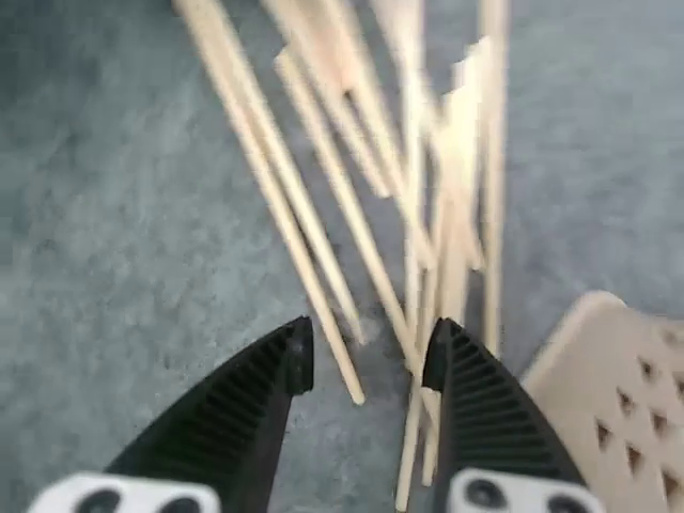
How far back from the point at (26, 431) is the basket at (609, 375) along the optical axis, in centimeters?
3.3 centimetres
How far back from the point at (24, 46) is the point at (460, 43) along the optical axis, in centimeters?
5.0 centimetres
How far back from the point at (44, 120) is the chopsticks at (353, 191) along the optical axis, in centimeters?
3.6 centimetres
Is the point at (493, 338) less than 40 centimetres away from where the picture was taken?
yes
